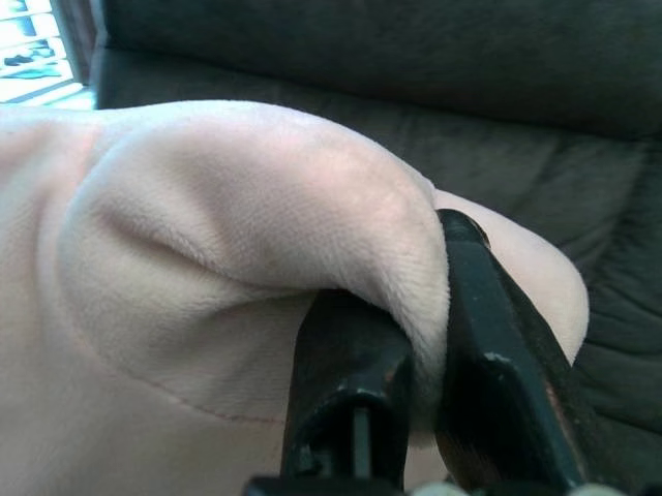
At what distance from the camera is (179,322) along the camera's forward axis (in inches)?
2.84

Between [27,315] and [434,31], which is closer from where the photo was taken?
[27,315]

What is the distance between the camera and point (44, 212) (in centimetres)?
9.0

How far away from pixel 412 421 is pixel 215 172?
48 mm

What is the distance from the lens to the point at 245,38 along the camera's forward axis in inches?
17.89

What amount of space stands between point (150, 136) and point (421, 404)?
0.062 m

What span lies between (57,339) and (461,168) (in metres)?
0.445

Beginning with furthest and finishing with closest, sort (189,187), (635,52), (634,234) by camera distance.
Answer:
1. (634,234)
2. (635,52)
3. (189,187)

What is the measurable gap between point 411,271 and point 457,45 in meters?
0.419

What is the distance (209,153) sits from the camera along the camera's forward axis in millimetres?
66

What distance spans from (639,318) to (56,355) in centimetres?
58.3

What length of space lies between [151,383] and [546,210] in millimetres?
484

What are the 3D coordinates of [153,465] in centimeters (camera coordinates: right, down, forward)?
(-3.8, 4.9, 8.9)

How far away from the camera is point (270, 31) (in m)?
0.442

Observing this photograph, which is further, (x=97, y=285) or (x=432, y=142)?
(x=432, y=142)

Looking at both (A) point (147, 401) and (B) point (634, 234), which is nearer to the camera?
(A) point (147, 401)

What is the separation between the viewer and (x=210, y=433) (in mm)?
85

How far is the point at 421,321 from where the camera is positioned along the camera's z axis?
0.184 feet

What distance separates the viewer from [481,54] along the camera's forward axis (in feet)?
1.351

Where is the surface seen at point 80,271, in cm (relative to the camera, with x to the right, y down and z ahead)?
(-4.5, 0.6, 7.6)

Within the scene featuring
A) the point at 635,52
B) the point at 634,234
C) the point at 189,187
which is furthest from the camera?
the point at 634,234

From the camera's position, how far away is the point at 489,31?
0.400 metres

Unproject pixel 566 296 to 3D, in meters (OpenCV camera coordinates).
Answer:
(0.056, 0.014, 0.099)
